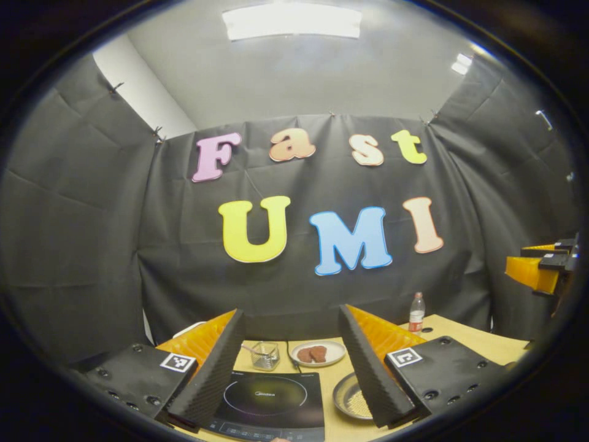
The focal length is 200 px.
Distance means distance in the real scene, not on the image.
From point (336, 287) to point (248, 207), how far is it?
606mm

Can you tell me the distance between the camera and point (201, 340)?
0.09 m

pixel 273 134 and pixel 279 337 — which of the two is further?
pixel 273 134

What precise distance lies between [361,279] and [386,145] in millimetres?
912

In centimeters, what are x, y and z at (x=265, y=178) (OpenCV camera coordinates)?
(-15.2, -25.2, 100.3)

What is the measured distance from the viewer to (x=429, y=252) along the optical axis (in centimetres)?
84.7

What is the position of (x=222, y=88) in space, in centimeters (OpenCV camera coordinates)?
(-91.7, -200.4, 189.5)

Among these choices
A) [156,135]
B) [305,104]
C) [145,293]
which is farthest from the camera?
[305,104]

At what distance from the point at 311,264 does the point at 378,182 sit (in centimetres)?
62.2

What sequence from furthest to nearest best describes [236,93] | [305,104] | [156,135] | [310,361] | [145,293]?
[305,104]
[236,93]
[156,135]
[145,293]
[310,361]

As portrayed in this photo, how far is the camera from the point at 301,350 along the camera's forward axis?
653 mm

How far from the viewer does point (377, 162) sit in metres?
1.02

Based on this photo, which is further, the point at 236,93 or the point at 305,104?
the point at 305,104

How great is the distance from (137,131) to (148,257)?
96.1 cm

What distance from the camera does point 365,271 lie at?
853mm

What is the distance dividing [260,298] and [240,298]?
9.4 cm

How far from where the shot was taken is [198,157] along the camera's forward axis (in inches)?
41.71

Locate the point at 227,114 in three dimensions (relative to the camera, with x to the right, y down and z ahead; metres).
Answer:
(-0.970, -1.818, 2.415)

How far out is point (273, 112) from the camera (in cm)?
245.3

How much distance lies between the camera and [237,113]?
95.23 inches

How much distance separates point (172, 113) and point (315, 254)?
2689 mm

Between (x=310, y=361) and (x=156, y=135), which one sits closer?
(x=310, y=361)

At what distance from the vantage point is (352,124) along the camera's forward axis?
110.8 centimetres
